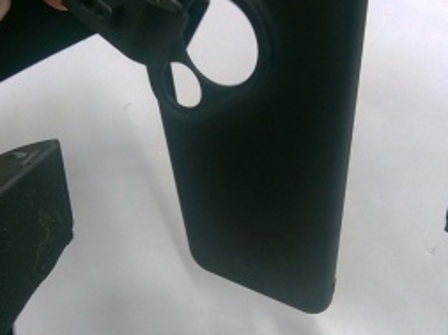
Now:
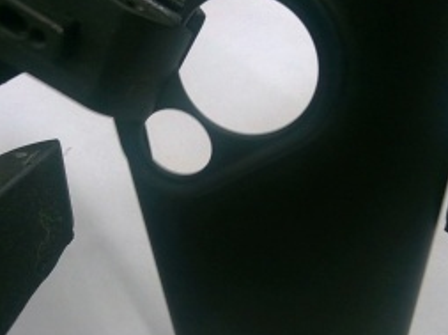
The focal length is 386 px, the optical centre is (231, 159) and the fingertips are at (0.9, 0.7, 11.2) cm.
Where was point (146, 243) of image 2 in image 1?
[169, 165]
